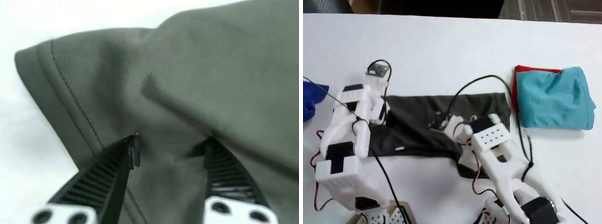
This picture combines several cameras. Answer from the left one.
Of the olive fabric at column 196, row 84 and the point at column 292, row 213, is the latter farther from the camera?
yes

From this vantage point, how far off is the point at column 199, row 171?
13.1 centimeters

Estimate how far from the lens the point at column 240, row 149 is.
12.4 centimeters

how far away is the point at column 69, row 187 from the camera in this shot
8.5 centimeters

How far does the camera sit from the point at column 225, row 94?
11.6 centimeters

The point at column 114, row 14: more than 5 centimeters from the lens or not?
yes

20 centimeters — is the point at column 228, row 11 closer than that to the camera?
yes

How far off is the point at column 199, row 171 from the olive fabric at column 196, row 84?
5.5 centimeters

